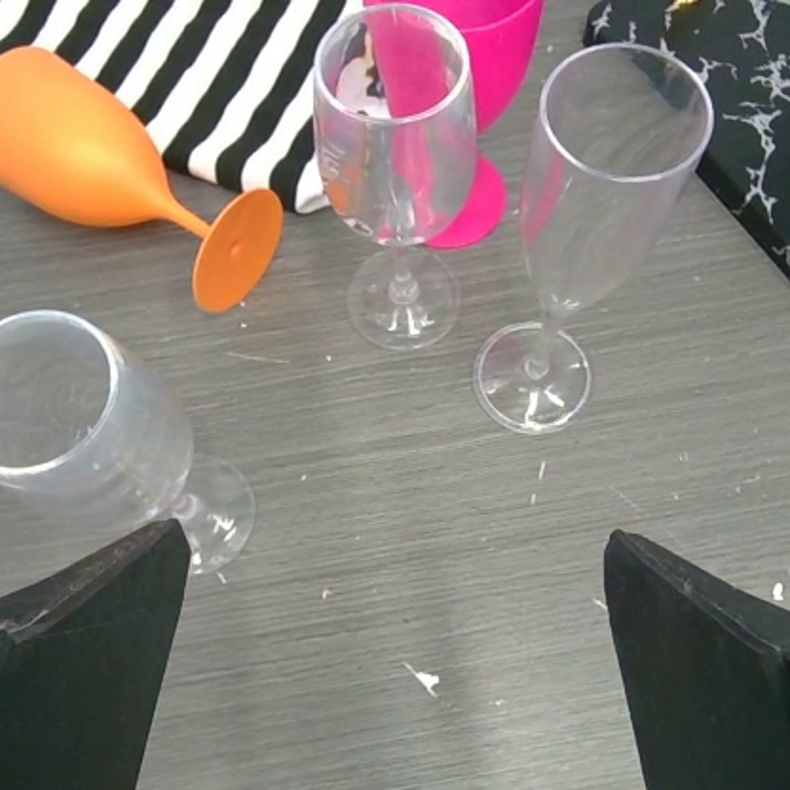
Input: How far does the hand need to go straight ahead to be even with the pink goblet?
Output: 24.2 cm
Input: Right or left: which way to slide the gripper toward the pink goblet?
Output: right
